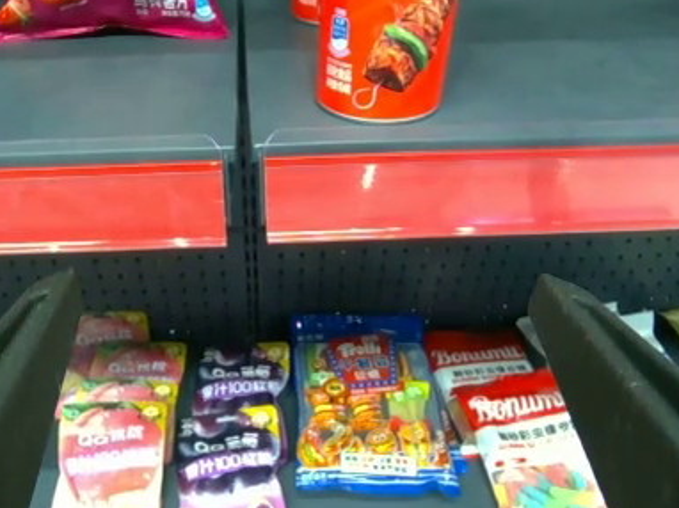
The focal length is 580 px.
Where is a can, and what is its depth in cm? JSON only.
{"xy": [386, 27], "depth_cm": 26.3}
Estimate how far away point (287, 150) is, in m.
0.268
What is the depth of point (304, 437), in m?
0.611
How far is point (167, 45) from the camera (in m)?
0.399
